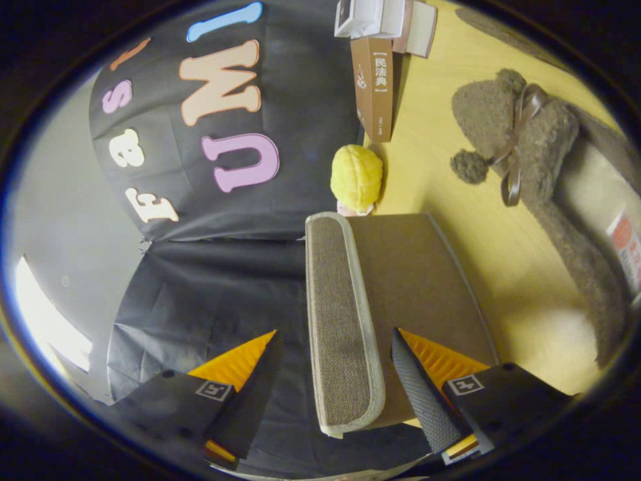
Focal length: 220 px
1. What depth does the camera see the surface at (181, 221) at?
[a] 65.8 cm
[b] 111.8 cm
b
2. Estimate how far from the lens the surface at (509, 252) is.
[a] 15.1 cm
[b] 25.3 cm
a
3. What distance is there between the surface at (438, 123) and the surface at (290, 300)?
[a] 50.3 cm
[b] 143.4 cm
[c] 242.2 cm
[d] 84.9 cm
d
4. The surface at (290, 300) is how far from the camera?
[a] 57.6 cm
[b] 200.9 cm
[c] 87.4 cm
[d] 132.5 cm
c
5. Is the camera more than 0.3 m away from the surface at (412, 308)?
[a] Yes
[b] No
b
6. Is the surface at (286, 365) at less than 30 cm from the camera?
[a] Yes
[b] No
b
